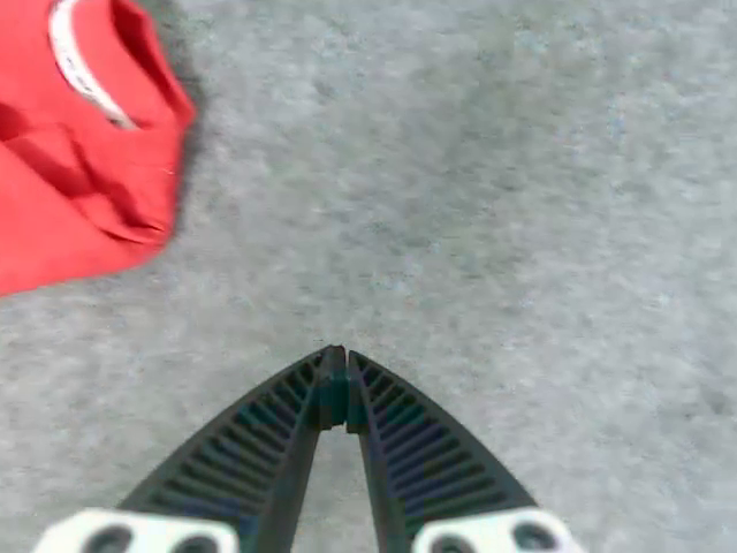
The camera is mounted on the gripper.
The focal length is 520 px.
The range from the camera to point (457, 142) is 9.9 inches.
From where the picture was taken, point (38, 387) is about 9.2 inches away.
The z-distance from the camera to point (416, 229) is 9.9 inches.
